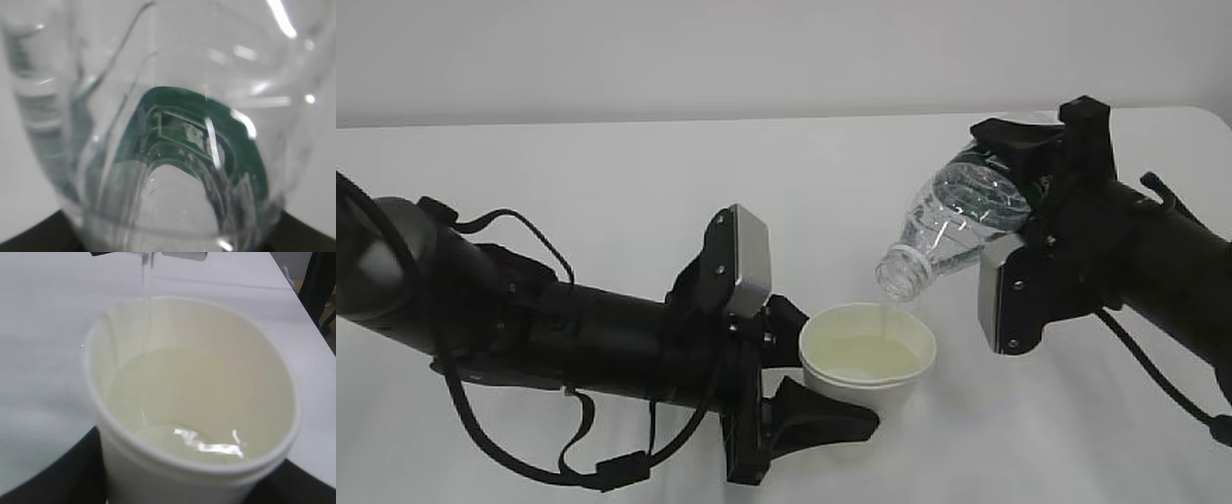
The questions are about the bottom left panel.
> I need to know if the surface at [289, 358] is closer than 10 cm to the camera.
nope
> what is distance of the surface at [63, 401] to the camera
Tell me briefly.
21 cm.
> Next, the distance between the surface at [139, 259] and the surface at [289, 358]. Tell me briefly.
Roughly 26 cm in a straight line.
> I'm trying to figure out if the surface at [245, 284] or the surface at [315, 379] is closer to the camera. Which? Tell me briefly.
The surface at [315, 379] is closer.
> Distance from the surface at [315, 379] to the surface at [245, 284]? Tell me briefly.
Roughly 18 cm in a straight line.
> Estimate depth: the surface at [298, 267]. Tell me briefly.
I'd estimate 160 cm.
